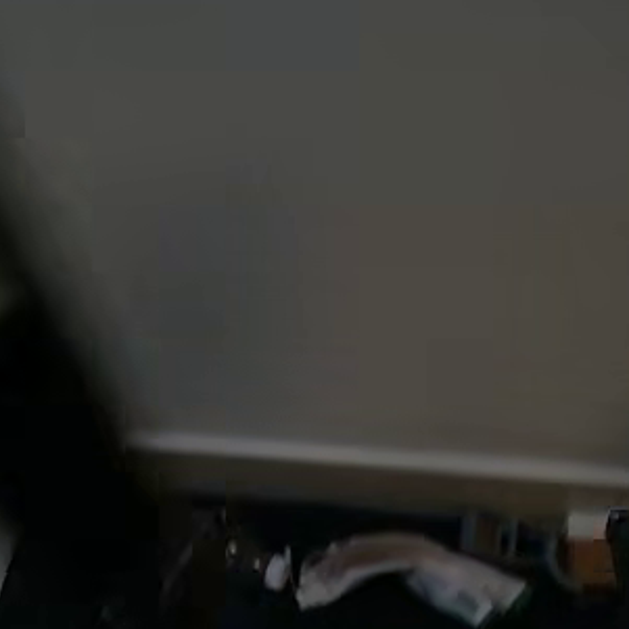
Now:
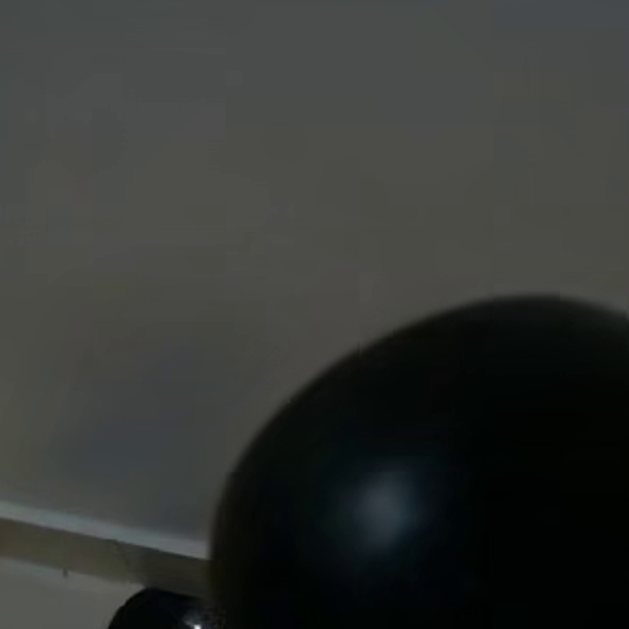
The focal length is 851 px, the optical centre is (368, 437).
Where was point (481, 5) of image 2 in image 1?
out of view
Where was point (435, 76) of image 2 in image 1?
out of view
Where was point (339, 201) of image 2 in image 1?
[185, 55]
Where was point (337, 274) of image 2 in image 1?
[194, 134]
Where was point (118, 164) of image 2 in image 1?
out of view
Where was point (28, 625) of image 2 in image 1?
out of view
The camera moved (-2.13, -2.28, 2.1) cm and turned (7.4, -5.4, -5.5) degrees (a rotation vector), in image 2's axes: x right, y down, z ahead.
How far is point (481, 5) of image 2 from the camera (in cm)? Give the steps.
In image 1: out of view, so can't triangulate
Depth by eye ≈ 35.9 cm
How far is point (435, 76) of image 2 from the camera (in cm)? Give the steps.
In image 1: out of view, so can't triangulate
Depth by eye ≈ 38.8 cm
